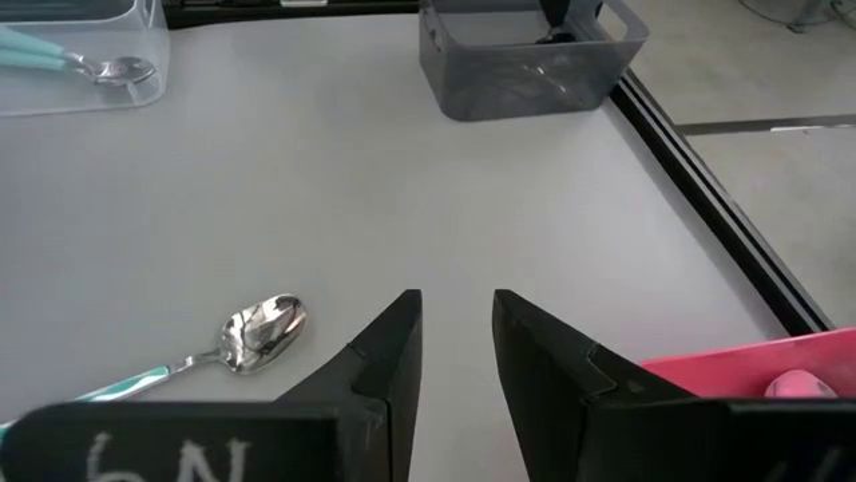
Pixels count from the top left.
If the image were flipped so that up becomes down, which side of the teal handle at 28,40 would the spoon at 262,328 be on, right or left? right
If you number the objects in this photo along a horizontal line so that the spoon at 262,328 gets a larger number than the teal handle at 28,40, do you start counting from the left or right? left
